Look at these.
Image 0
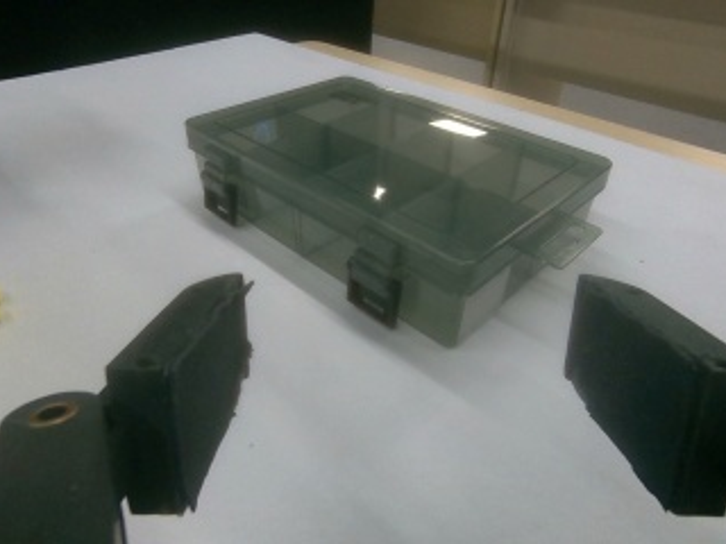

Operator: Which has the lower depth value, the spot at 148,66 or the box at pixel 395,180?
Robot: box at pixel 395,180
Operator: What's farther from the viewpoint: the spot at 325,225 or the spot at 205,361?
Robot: spot at 325,225
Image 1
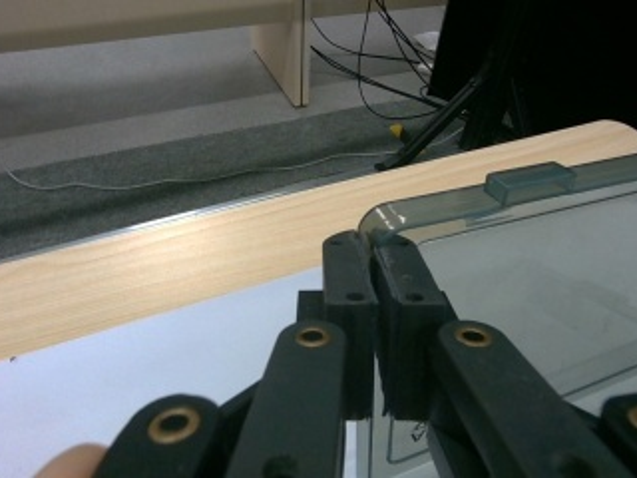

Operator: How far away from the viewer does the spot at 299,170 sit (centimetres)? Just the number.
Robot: 146.4
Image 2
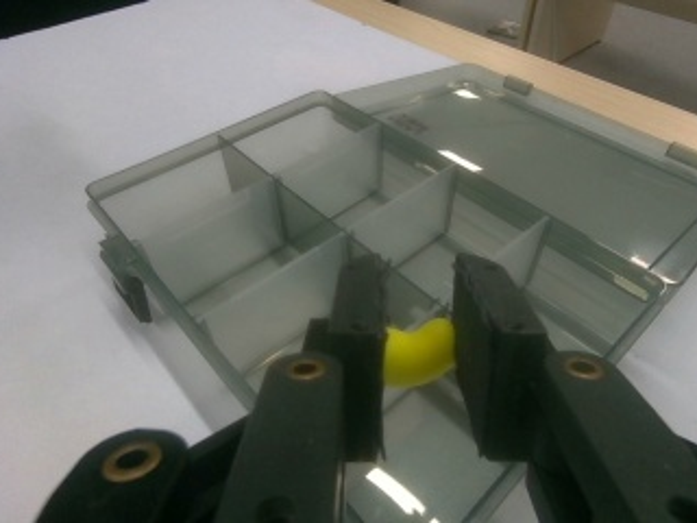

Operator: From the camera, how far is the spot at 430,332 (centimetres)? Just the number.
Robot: 9.5
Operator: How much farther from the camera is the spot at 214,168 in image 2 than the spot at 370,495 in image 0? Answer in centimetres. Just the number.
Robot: 8.1
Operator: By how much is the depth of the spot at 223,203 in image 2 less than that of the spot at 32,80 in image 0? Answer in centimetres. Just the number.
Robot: 27.9
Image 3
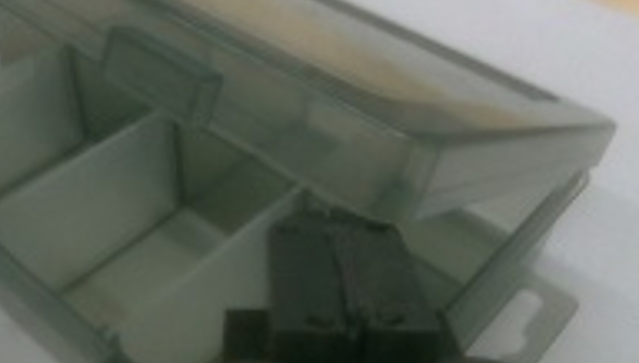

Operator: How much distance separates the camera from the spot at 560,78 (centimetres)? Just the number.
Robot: 30.3
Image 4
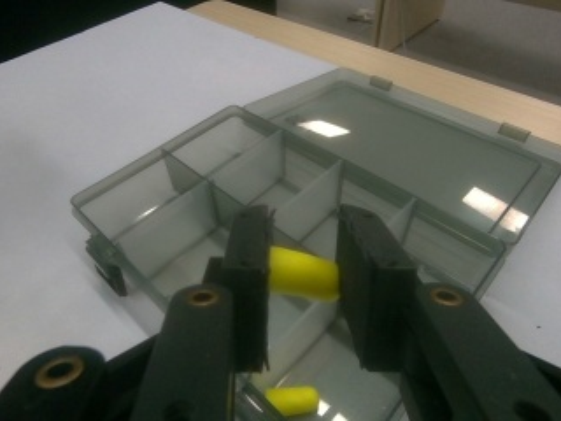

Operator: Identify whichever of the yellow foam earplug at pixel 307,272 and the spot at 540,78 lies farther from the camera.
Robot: spot at 540,78
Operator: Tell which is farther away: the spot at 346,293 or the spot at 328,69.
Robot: spot at 328,69
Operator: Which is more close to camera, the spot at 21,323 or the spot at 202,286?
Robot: spot at 202,286
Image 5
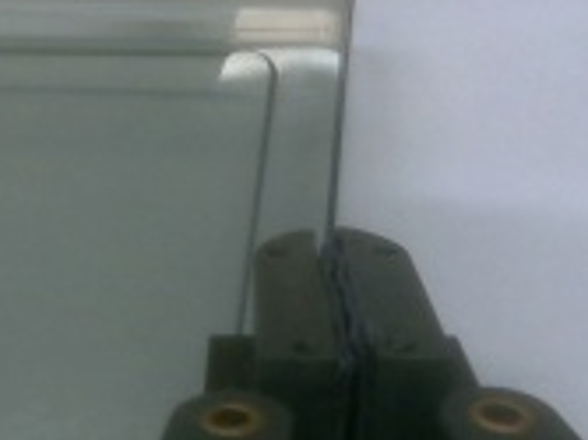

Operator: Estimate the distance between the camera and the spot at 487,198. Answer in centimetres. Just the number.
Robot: 14.2
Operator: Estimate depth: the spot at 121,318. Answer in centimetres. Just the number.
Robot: 12.8
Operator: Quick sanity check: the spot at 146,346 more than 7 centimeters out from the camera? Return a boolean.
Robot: True
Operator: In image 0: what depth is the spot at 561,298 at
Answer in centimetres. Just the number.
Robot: 24.1
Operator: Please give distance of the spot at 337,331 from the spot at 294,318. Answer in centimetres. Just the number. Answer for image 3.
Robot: 0.5
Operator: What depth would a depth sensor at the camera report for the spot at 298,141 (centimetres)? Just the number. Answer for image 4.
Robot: 24.7
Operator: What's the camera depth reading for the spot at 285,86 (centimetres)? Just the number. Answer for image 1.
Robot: 176.8
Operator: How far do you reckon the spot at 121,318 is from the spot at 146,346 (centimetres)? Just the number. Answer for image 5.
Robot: 0.8
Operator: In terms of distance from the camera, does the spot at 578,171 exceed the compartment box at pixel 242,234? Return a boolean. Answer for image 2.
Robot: True
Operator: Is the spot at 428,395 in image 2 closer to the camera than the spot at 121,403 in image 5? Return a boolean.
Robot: False
